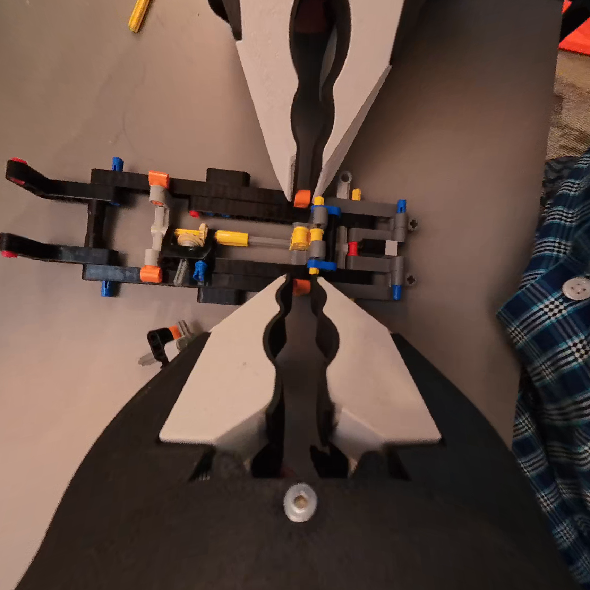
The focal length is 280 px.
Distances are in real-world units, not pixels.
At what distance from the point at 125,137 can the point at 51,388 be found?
0.453 ft

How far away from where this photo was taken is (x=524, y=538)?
0.045 metres

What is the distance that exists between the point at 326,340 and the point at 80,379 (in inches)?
5.09

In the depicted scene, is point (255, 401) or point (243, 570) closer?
point (243, 570)

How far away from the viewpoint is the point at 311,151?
0.174 metres

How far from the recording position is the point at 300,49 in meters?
0.183

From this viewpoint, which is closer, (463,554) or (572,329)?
(463,554)

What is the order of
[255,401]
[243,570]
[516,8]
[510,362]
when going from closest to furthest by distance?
1. [243,570]
2. [255,401]
3. [510,362]
4. [516,8]

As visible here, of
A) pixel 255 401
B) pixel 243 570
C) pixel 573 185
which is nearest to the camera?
pixel 243 570

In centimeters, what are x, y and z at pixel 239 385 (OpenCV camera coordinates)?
(-1.5, 2.5, 7.5)

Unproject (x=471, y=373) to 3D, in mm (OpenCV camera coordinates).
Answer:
(109, 49, 167)

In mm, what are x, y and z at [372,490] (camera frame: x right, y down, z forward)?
(14, 36, 49)

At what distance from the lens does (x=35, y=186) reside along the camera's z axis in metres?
0.139

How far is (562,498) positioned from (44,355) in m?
0.308

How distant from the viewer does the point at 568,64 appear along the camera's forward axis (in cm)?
112.8

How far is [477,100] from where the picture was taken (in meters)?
0.194

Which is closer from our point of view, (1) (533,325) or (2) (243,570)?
(2) (243,570)

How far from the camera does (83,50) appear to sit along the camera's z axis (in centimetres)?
16.7

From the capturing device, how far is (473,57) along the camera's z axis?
0.199m

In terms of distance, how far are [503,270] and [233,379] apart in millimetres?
188

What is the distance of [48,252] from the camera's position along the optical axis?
0.141 meters

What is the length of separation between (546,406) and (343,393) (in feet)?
0.532

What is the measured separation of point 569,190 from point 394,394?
16.7cm
